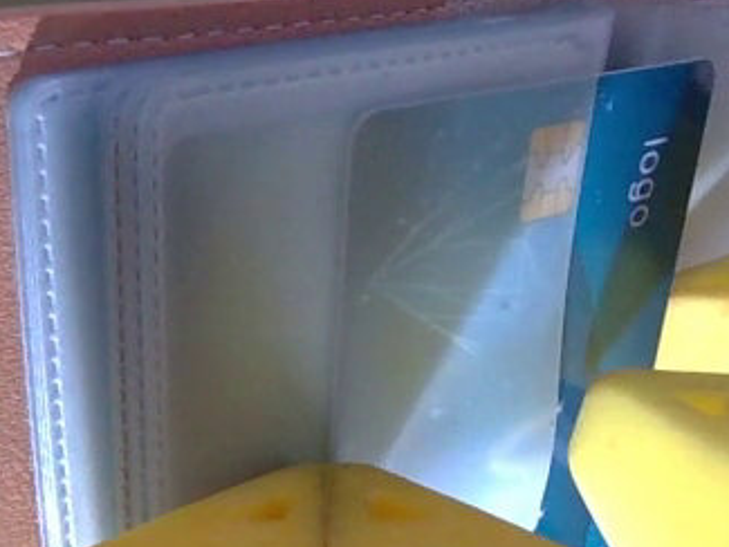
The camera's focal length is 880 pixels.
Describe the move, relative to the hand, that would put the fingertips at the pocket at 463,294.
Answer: right by 0.015 meters, up by 0.016 meters, forward by 0.008 meters
